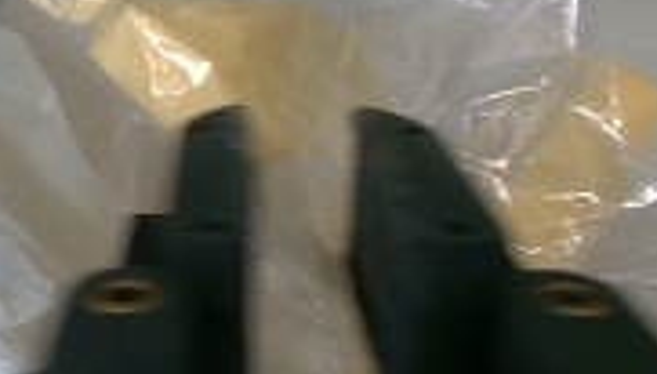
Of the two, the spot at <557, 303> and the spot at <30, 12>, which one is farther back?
That's the spot at <30, 12>.

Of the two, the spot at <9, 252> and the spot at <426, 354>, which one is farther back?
That's the spot at <9, 252>.

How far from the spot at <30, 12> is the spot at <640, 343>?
It's about 12.1cm.

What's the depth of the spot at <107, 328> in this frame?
Its depth is about 6.6cm.

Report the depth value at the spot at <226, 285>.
Looks like 7.8cm.

